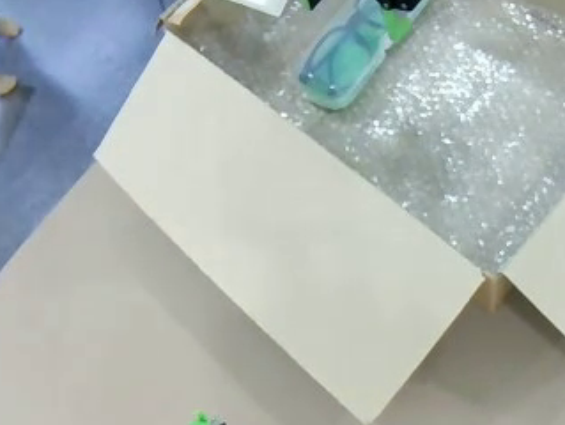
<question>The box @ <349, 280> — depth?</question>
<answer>428 mm</answer>
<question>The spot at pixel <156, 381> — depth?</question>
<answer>525 mm</answer>
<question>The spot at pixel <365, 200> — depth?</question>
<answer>431 mm</answer>
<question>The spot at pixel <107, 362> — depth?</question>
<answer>546 mm</answer>
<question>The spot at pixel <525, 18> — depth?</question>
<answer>546 mm</answer>
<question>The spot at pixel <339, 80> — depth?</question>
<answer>560 mm</answer>
